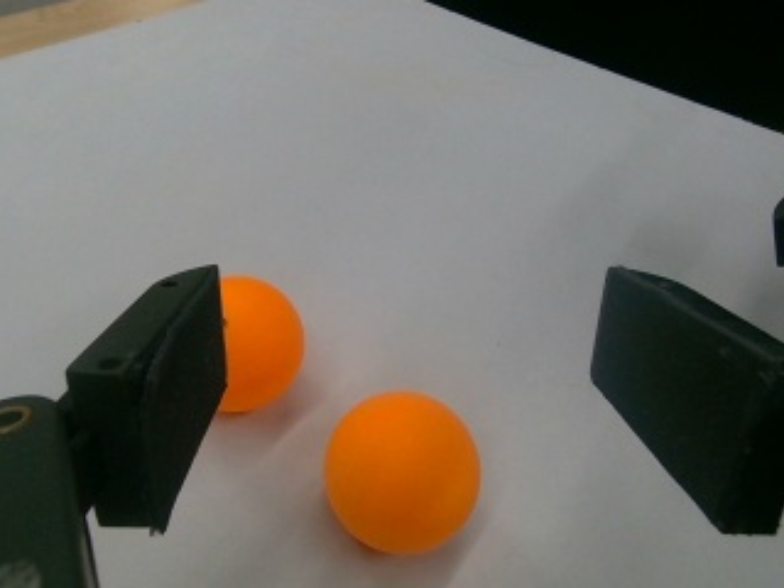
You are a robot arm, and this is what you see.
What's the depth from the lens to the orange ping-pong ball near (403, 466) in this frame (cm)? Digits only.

12.2

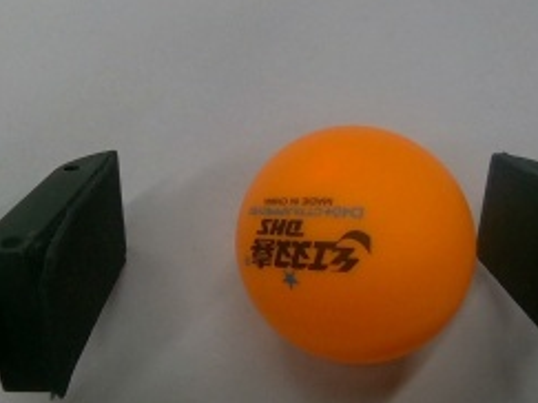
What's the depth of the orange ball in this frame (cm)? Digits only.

6.6

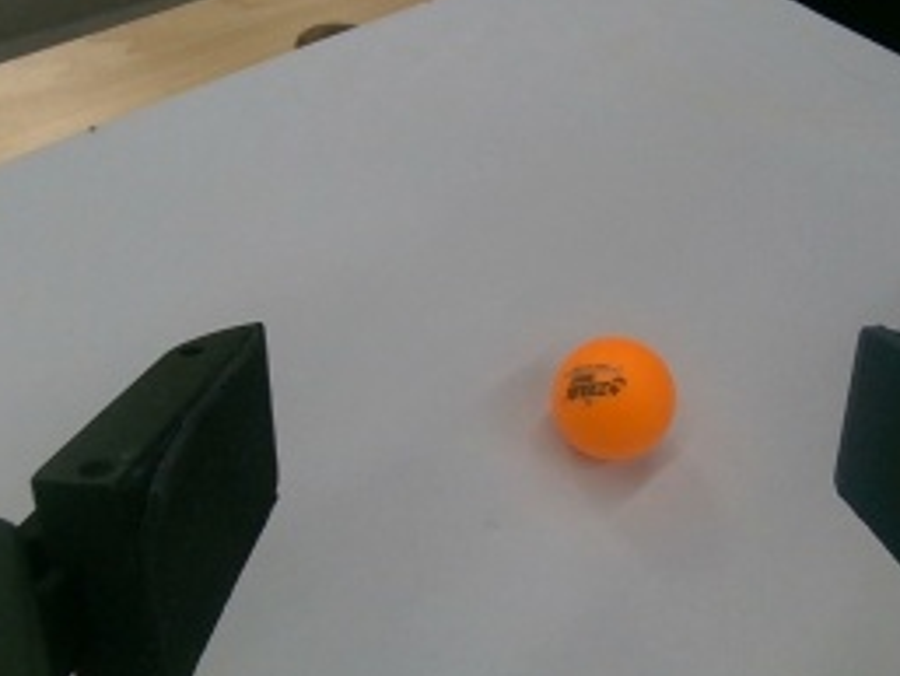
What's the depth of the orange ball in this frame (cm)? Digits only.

23.2

